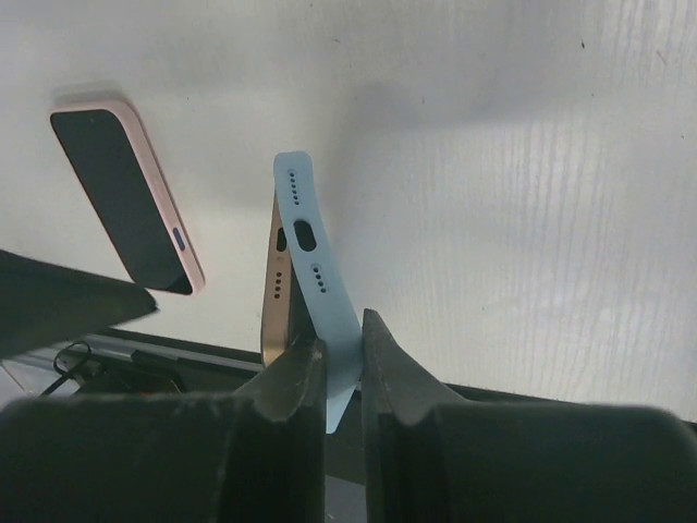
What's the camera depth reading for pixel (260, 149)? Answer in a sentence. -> Measured from the camera, pixel (260, 149) is 245 mm away.
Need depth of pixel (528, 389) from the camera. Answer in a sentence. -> Pixel (528, 389) lies at roughly 278 mm from the camera.
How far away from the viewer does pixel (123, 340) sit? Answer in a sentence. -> Pixel (123, 340) has a depth from the camera of 452 mm.
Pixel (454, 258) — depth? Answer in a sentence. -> The estimated depth of pixel (454, 258) from the camera is 239 mm.
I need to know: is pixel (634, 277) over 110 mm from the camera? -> yep
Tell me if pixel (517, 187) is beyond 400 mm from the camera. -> nope
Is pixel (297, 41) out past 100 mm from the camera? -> yep
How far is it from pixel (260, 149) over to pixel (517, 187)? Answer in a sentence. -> Pixel (260, 149) and pixel (517, 187) are 142 mm apart.
